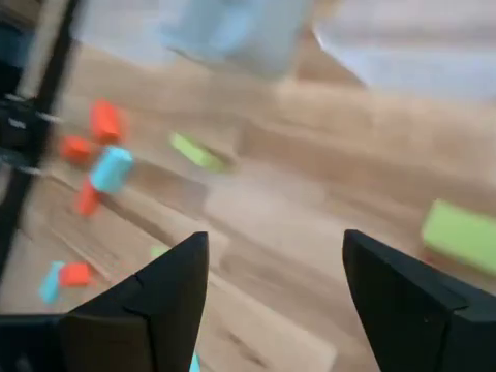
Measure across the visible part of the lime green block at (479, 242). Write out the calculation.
Physical size: about 3.3 cm
Edge pixels: (471, 265), (488, 217)
Size in pixels = sqrt((488 - 471)^2 + (265 - 217)^2) = 51 px
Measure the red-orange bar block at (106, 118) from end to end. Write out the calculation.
Physical size: about 6.7 cm
Edge pixels: (106, 101), (106, 144)
Size in pixels = 144 - 101 = 43 px
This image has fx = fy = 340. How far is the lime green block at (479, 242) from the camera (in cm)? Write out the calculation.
Depth = focal length * physical size / size in pixels = 340 * 3.3 / 51 = 22.0 cm
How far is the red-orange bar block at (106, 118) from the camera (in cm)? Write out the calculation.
Depth = focal length * physical size / size in pixels = 340 * 6.7 / 43 = 53.0 cm
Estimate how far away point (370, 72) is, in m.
0.311
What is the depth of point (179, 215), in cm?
41.5
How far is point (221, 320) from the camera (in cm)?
35.6
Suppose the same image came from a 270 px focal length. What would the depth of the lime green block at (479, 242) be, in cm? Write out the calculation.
Depth = focal length * physical size / size in pixels = 270 * 3.3 / 51 = 17.5 cm
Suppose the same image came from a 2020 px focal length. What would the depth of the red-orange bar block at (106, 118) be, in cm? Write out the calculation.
Depth = focal length * physical size / size in pixels = 2020 * 6.7 / 43 = 314.7 cm
